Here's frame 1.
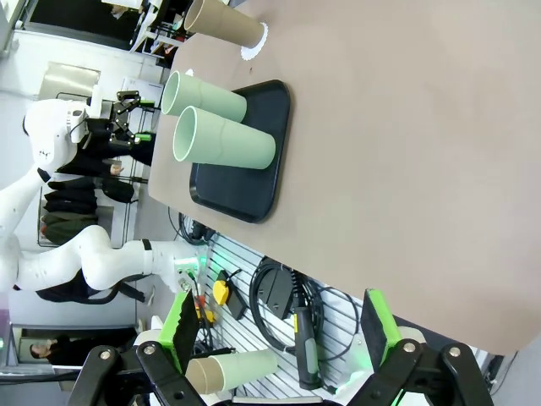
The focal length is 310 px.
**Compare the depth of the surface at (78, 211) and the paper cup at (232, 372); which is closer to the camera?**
paper cup at (232, 372)

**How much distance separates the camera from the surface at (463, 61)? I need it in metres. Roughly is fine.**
0.3

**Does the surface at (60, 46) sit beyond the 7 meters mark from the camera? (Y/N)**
N.

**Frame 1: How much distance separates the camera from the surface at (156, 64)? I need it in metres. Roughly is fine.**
3.6

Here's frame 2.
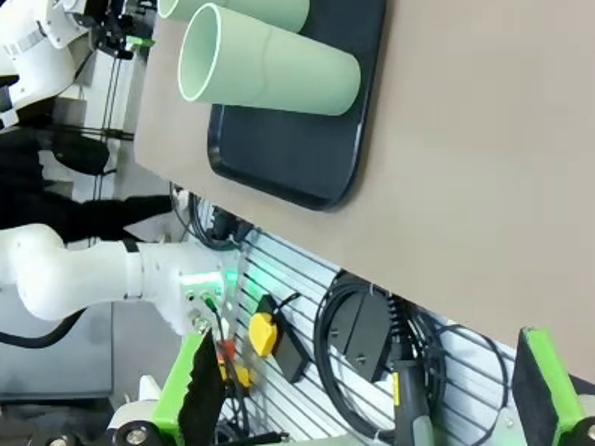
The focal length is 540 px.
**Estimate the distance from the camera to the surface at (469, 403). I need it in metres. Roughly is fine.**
0.6

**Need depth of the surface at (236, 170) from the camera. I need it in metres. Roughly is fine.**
0.7

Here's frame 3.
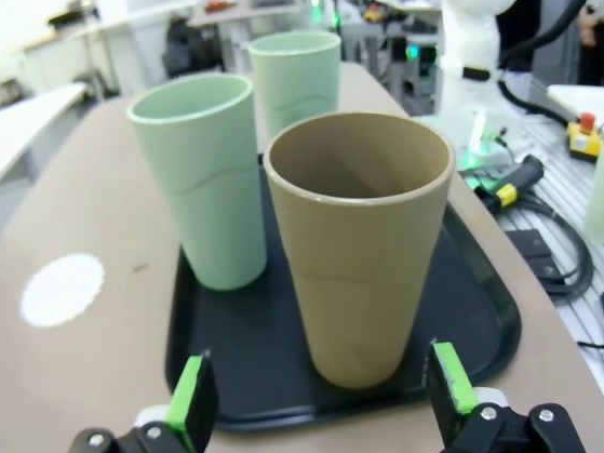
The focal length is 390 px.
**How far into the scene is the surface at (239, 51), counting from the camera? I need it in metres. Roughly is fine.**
1.9

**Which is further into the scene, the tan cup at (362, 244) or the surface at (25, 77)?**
surface at (25, 77)

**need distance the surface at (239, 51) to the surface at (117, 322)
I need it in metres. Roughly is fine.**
1.9

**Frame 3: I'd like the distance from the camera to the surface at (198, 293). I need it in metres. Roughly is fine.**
0.3

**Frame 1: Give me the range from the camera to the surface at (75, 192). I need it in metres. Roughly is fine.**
3.4

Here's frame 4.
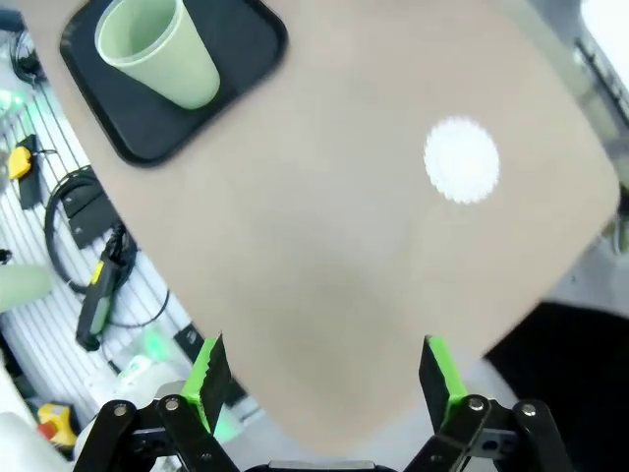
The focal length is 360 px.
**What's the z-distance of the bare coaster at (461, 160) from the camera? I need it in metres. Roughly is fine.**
0.4

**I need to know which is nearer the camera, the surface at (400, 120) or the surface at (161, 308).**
surface at (400, 120)

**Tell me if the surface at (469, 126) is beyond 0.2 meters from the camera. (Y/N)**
Y.

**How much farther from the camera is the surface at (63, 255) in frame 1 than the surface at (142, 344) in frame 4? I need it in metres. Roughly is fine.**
0.2

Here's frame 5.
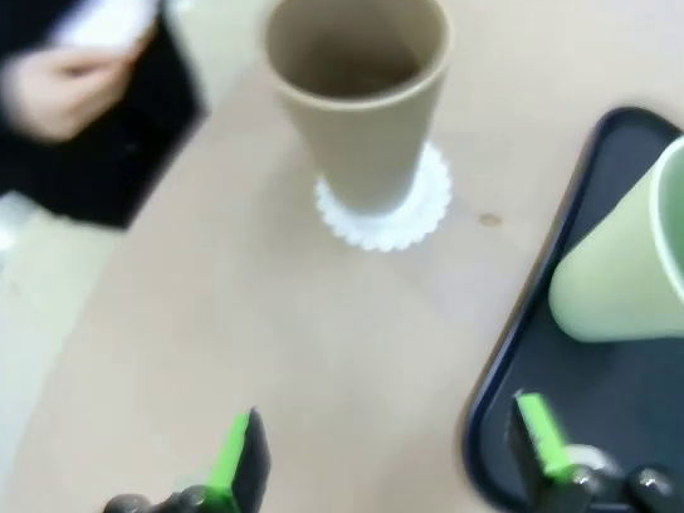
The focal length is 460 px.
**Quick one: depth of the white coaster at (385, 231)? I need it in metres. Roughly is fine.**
0.3

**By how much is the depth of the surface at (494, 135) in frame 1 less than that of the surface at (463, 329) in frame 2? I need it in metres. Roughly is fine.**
0.3

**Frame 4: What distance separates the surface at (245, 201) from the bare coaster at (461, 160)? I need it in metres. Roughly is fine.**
0.3

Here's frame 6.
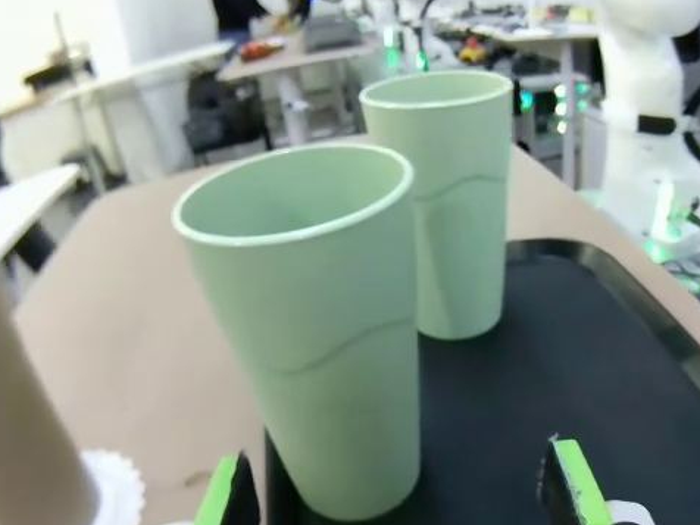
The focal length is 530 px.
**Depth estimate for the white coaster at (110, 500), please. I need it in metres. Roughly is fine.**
0.3

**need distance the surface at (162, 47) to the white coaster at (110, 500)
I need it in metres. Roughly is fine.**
4.1

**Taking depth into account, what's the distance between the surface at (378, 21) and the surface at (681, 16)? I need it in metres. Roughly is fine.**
2.3

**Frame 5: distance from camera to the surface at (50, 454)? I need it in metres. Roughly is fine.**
0.3

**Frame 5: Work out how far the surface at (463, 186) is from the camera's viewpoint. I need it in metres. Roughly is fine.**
0.3

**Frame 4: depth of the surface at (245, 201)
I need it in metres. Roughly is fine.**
0.4

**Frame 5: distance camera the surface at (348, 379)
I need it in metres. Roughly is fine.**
0.3

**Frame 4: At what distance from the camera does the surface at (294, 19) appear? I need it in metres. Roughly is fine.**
0.4

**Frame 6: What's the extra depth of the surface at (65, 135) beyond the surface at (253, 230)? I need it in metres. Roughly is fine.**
3.0

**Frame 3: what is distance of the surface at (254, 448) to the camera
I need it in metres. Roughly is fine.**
0.2

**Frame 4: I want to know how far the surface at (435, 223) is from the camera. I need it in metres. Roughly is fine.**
0.4

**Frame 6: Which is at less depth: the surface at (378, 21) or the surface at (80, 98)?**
surface at (378, 21)

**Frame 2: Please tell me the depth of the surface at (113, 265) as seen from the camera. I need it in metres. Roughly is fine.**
0.9

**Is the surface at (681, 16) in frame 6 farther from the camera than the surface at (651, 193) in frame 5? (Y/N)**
Y.

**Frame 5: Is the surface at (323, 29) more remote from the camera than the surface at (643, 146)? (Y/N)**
N.

